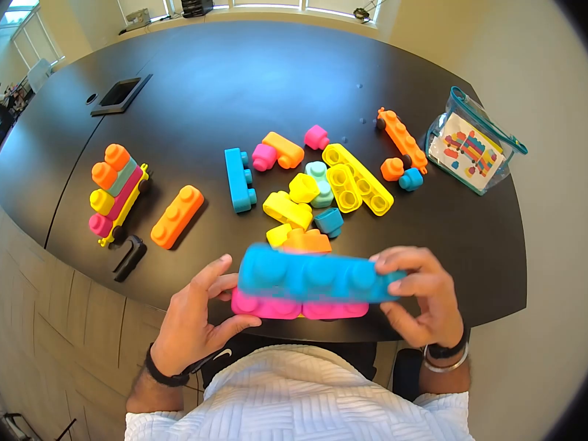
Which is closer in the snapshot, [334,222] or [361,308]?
[361,308]

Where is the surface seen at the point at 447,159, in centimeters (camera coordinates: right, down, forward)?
(42.4, -16.1, 49.9)

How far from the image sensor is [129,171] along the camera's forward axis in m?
0.36

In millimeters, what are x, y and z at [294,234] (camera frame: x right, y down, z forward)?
(0, 23, 363)

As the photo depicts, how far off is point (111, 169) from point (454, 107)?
0.79 meters

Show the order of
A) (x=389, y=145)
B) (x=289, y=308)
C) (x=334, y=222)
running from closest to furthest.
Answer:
(x=289, y=308), (x=334, y=222), (x=389, y=145)

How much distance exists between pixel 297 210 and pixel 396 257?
0.768ft

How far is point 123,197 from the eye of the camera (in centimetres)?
37.7

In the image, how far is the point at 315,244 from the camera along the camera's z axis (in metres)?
0.37

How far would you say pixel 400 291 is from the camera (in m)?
0.18

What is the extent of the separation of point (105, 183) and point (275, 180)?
1.186 feet

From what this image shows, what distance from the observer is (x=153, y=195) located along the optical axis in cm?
44.4

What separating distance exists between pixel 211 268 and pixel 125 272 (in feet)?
0.99

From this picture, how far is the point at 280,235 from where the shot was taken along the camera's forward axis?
0.39 metres

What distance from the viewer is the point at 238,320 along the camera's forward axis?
0.25m

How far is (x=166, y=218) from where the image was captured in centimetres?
37.7

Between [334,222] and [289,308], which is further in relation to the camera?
[334,222]

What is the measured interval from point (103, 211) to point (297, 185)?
0.40 m

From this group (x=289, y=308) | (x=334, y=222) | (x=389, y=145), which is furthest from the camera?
(x=389, y=145)

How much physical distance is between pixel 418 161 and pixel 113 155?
66.5cm

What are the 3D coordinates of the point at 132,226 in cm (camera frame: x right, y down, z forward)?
(-35.8, 1.7, 41.2)

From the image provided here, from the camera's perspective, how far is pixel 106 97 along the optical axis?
540 mm
